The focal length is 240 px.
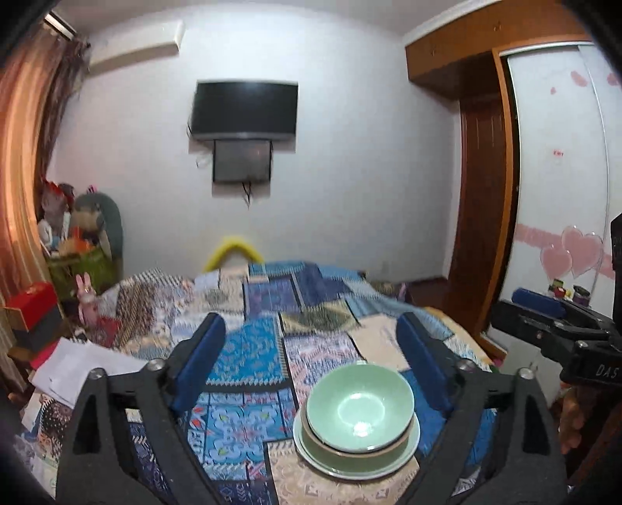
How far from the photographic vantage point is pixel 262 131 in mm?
1440

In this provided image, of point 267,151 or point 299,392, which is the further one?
point 267,151

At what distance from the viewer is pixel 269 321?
0.648 m

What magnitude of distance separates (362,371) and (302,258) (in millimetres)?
1533

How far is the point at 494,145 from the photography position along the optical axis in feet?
5.028

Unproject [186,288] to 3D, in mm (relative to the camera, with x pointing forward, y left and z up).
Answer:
(951, 561, -170)

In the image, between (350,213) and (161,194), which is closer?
(161,194)

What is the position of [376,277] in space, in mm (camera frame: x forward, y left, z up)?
(2120, -590, -248)

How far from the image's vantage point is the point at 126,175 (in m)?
1.273

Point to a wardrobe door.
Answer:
(560, 194)

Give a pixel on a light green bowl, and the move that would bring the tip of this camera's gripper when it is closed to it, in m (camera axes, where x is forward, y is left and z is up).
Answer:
(359, 411), offset (0.163, -0.071, -0.207)

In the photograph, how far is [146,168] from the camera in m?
1.318

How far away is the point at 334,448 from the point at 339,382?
0.376 ft

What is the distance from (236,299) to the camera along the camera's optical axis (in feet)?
2.820

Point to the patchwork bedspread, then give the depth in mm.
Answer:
(248, 423), 314 mm

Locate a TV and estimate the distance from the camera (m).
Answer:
(244, 108), 1.358 m

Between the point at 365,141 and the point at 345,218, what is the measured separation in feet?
2.144

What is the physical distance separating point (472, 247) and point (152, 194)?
2762mm

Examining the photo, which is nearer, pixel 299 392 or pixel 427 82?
pixel 299 392

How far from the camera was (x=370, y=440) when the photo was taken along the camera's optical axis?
0.221 meters

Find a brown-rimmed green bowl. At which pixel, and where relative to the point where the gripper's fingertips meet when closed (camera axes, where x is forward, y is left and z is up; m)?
(319, 443), offset (0.094, -0.009, -0.204)

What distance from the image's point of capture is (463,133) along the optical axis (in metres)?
1.875

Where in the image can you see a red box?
(30, 299)
